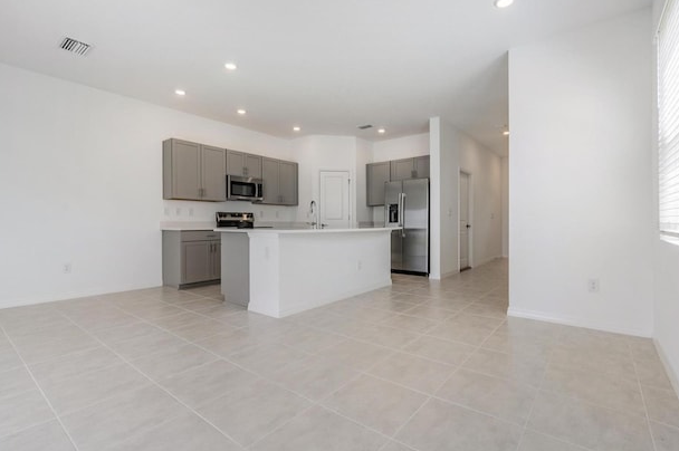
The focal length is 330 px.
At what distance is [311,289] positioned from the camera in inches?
151

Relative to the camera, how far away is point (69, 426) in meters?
1.62

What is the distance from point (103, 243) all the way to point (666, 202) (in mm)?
6150

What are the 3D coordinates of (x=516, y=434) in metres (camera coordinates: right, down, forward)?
(0.84, 0.99, 1.55)

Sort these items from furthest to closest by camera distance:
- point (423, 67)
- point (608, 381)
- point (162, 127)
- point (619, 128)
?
point (162, 127)
point (423, 67)
point (619, 128)
point (608, 381)

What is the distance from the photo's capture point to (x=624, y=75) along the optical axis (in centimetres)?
295

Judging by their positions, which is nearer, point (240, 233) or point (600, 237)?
point (600, 237)

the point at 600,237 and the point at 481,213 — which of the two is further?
the point at 481,213

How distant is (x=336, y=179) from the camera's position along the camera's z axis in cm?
707

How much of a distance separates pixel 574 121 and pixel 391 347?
9.05 feet

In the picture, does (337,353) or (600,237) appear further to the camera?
(600,237)

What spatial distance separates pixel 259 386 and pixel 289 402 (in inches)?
11.0

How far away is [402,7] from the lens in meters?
2.80

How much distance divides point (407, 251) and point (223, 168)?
3717 mm

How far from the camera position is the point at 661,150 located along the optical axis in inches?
98.4

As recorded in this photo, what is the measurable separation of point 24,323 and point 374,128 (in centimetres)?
585

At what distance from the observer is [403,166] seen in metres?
6.91

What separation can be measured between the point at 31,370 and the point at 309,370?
1.91 metres

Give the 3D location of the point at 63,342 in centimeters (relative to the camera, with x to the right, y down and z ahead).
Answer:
(-234, 99, 276)

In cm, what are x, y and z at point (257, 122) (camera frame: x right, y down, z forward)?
(-152, -191, 607)

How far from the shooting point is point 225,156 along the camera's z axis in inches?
227

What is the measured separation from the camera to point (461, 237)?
714 centimetres

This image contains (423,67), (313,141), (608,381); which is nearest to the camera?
(608,381)
